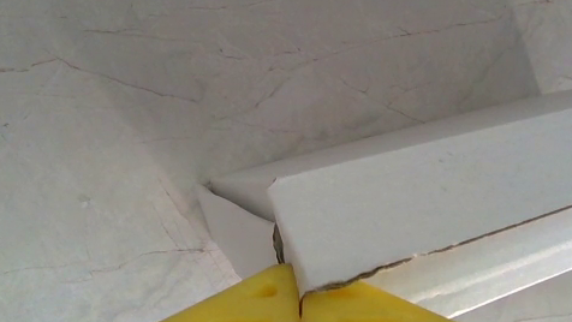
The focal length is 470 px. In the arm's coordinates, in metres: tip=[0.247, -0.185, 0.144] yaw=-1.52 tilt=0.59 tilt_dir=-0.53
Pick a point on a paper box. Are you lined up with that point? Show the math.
Paper box: pixel (484, 186)
Spot straight below the gripper: (209, 209)
Gap right in the image ≈ 0.040 m
Gap up in the image ≈ 0.019 m
Image right, in the arm's axes = (cos(yaw), sin(yaw)) = (cos(-1.52), sin(-1.52)) = (0.051, -0.999)
Image up, in the arm's axes = (-sin(yaw), cos(yaw)) = (0.999, 0.051)
Move = gap right * image right + gap up * image up = 0.040 * (0.051, -0.999) + 0.019 * (0.999, 0.051) = (0.021, -0.039) m
Goal = tip + move = (0.247, -0.185) + (0.021, -0.039) = (0.268, -0.224) m
Length of the move = sqrt(0.021^2 + (-0.039)^2) = 0.044 m
Lined up (within 0.02 m)? 0.044 >= 0.02, so no
